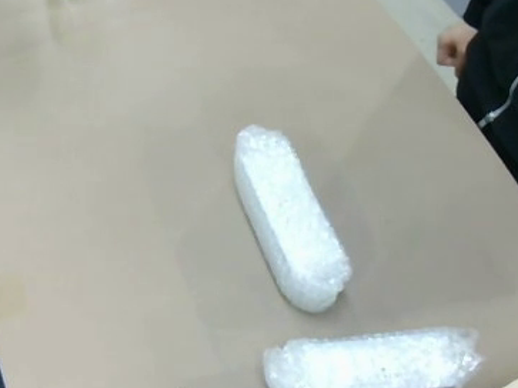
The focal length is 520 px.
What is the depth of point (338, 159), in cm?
56.3
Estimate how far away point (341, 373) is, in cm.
38.9
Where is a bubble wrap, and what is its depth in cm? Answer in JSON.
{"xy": [306, 257], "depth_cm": 42.9}
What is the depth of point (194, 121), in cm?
56.2
